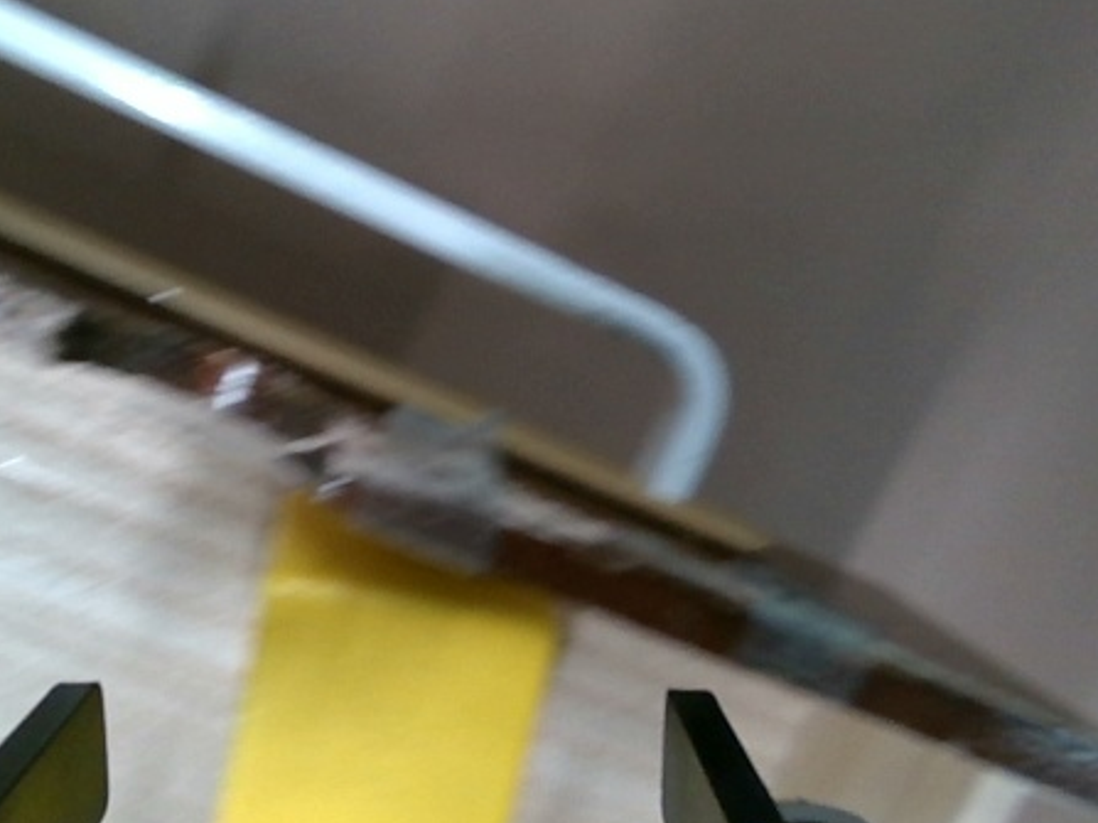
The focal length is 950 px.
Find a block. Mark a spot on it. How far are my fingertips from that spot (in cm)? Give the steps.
Where the fingertips would meet: pixel (395, 713), depth ≈ 16.4 cm
Block: pixel (386, 723), depth ≈ 16.1 cm
Ahead = object depth - fingertip depth = 16.1 - 16.4 = -0.3 cm
Right of the fingertips ≈ -0.1 cm
Down from the fingertips ≈ 0.1 cm
Total distance = sqrt(ahead^2 + right^2 + down^2) = sqrt((-0.3)^2 + (-0.1)^2 + 0.1^2) = 0.3 cm
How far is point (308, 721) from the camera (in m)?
0.160
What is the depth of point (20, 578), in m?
0.199
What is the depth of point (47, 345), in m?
0.127
